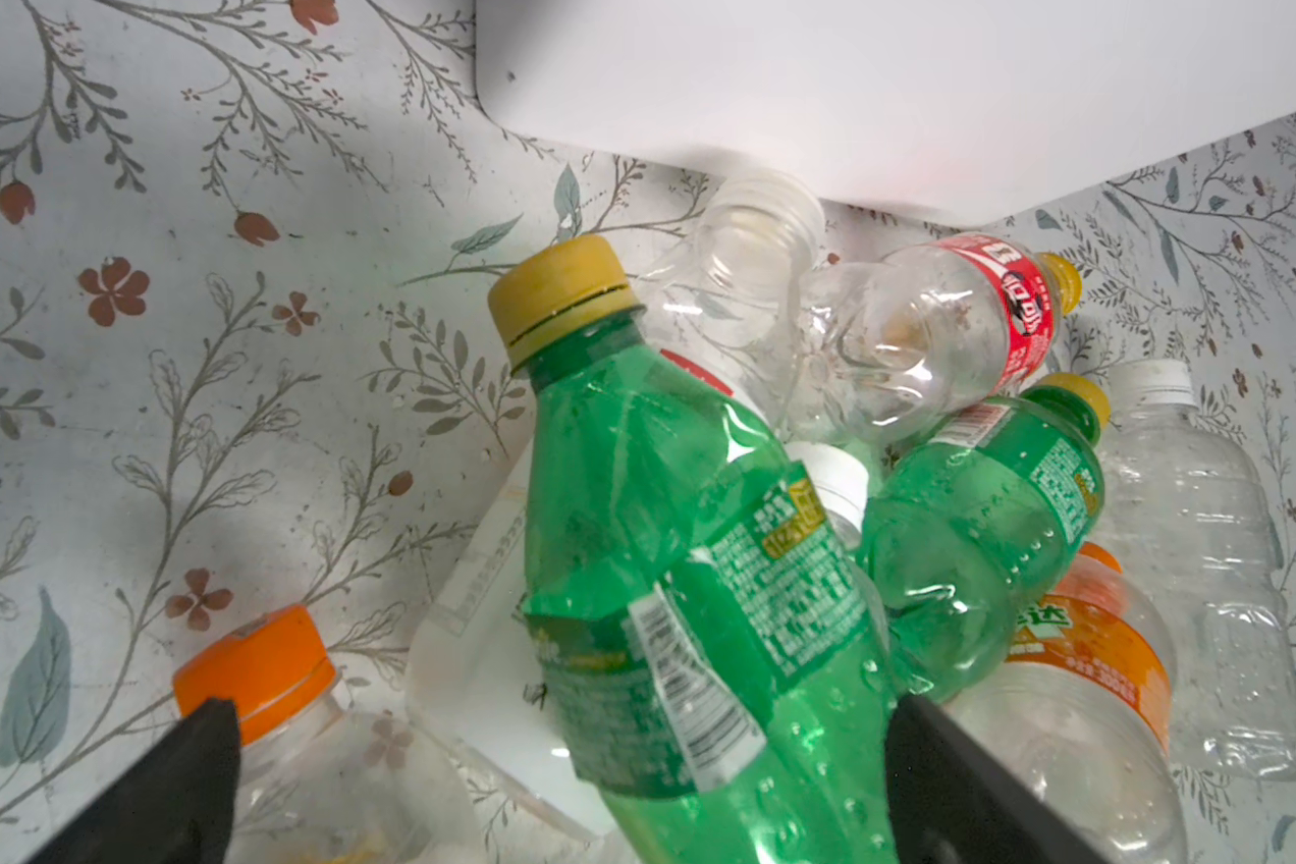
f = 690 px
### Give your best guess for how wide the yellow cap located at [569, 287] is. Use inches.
0.7 inches

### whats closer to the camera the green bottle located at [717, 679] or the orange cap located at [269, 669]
The green bottle

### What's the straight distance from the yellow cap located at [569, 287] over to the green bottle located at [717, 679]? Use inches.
2.9 inches

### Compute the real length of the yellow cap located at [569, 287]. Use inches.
1.1 inches

